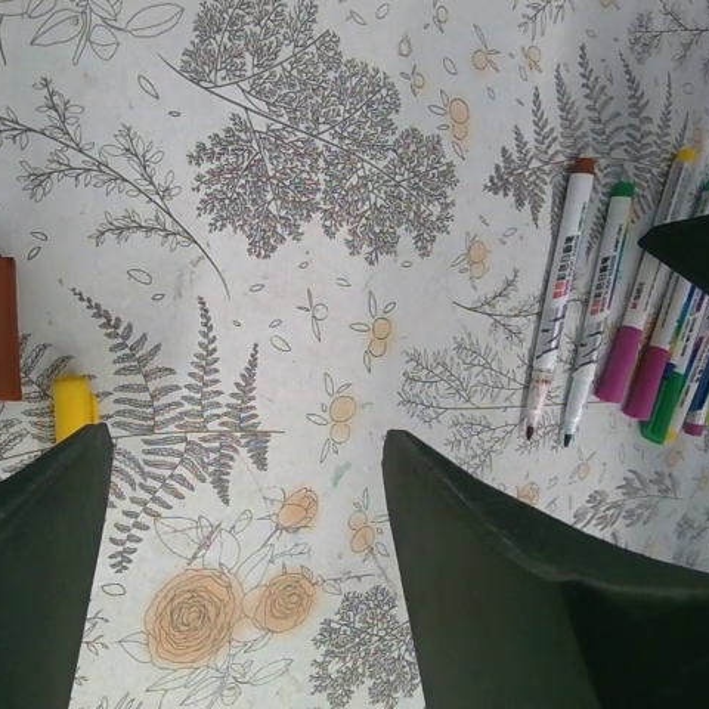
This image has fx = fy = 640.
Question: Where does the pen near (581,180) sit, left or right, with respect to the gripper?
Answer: Aligning the TCP with the pen near (581,180) requires a shift to the right.

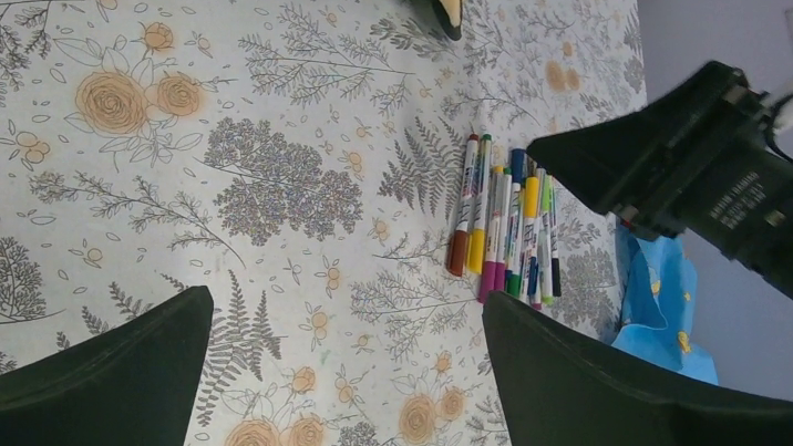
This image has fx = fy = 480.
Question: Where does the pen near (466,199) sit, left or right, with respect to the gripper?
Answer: Aligning the TCP with the pen near (466,199) requires a shift to the right.

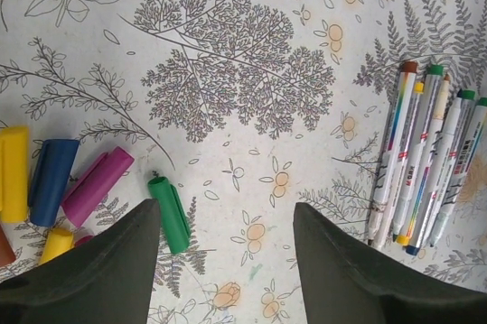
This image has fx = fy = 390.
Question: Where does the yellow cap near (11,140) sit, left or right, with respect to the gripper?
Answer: Aligning the TCP with the yellow cap near (11,140) requires a shift to the left.

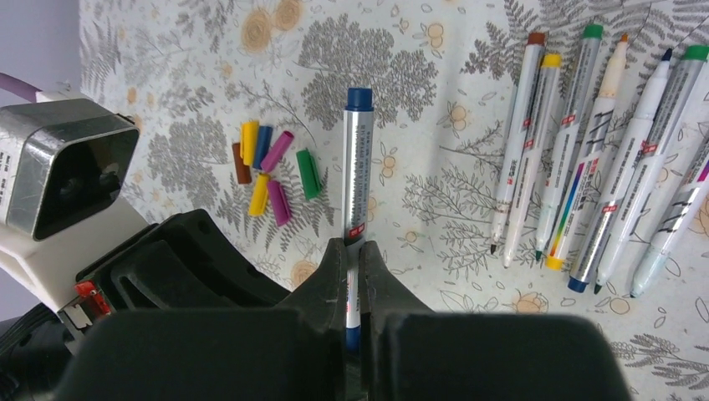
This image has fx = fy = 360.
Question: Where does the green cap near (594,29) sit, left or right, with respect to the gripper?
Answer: Aligning the TCP with the green cap near (594,29) requires a shift to the right.

